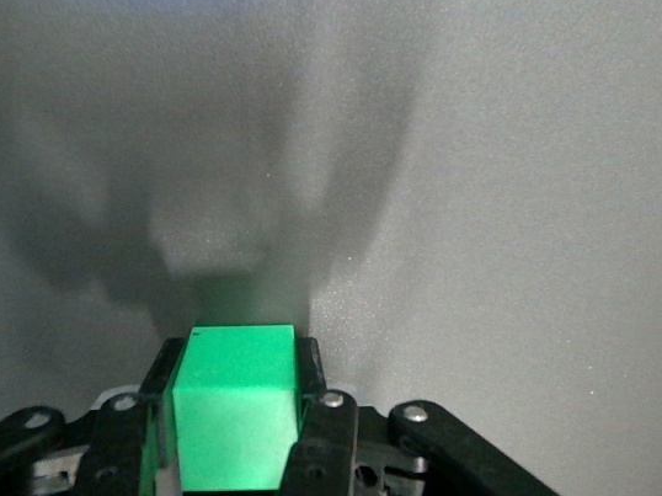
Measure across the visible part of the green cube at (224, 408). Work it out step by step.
Actual size ≈ 3.2 cm
Endpoints: (175, 409), (297, 407)
Size in the image = √((297 - 175)² + (409 - 407)²) = 122 px
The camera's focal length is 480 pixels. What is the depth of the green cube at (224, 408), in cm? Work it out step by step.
Depth = focal length · actual size / size in the image = 480 · 3.2 / 122 = 12.6 cm
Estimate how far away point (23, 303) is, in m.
0.152
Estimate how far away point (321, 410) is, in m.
0.113
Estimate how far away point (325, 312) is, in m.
0.157
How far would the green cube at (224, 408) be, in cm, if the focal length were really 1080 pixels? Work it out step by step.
Depth = focal length · actual size / size in the image = 1080 · 3.2 / 122 = 28.3 cm
